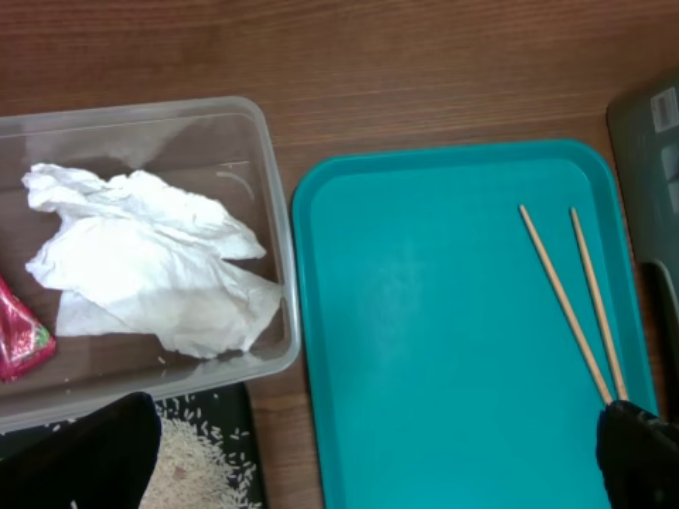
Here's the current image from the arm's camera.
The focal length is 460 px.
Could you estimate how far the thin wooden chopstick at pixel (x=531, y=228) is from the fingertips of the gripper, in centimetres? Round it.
37 cm
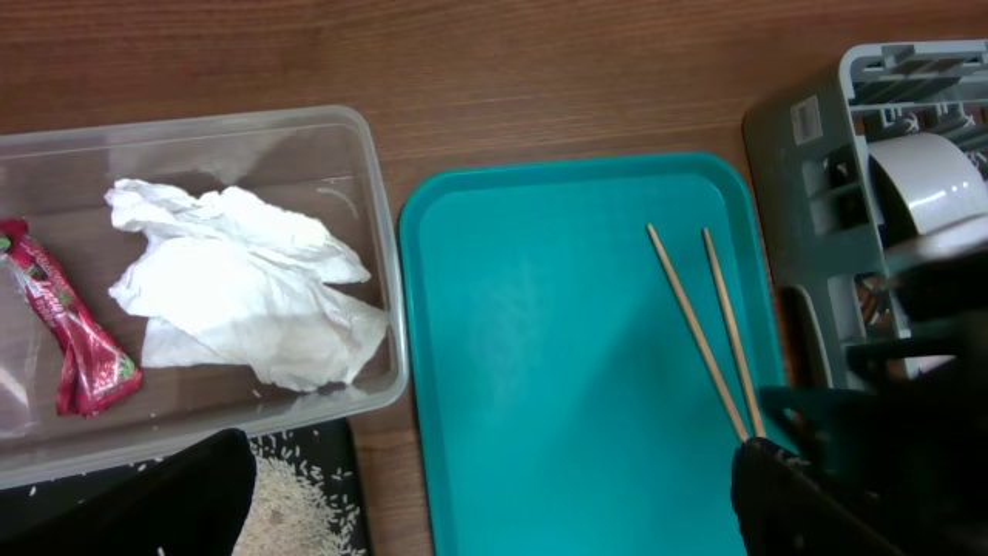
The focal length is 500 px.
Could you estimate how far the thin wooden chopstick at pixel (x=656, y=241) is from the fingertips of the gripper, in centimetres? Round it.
37 cm
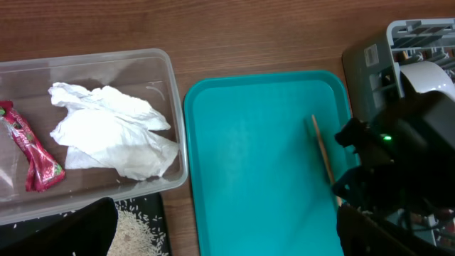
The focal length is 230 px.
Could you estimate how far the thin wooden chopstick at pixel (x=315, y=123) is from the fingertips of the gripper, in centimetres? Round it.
38 cm
